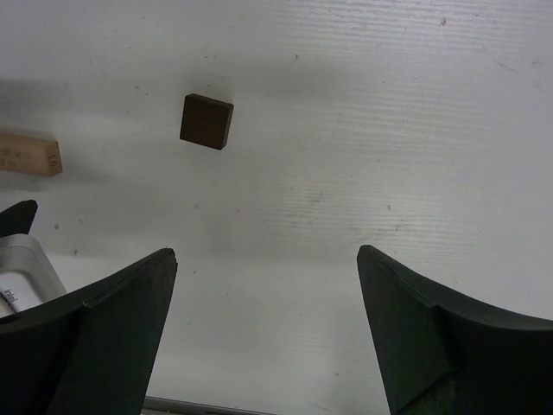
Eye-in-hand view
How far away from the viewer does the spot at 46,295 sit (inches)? about 5.1 in
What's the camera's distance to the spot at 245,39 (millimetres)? about 211 mm
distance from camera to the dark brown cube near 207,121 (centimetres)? about 22.2 cm
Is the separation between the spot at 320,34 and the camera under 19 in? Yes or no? yes
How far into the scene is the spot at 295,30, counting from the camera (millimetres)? about 206 mm
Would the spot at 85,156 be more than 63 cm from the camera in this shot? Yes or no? no
